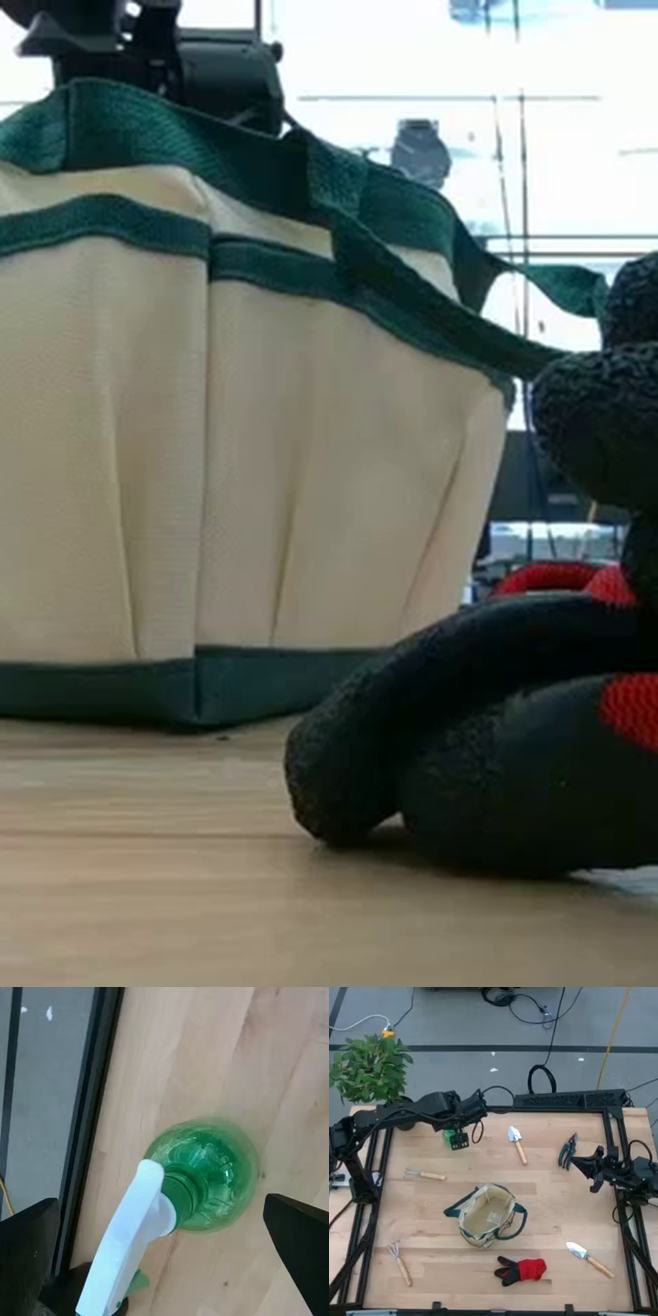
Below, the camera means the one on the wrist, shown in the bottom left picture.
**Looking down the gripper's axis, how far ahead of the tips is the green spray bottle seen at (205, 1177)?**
It's 0.074 meters.

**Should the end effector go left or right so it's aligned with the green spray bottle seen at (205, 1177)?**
Right, I think.

